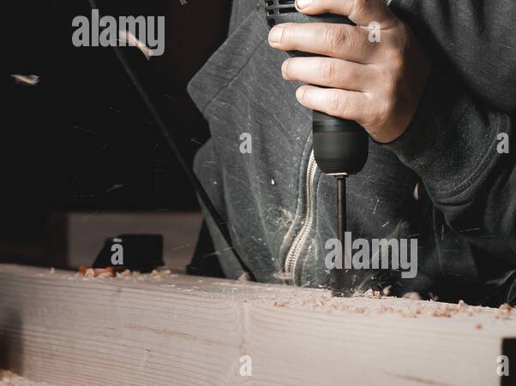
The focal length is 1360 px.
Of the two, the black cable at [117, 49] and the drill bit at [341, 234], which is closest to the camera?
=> drill bit
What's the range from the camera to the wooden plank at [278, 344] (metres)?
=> 0.880
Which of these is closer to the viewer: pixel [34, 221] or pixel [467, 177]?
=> pixel [467, 177]
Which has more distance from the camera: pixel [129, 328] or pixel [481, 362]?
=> pixel [129, 328]
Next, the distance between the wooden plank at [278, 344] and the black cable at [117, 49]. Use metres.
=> 0.462
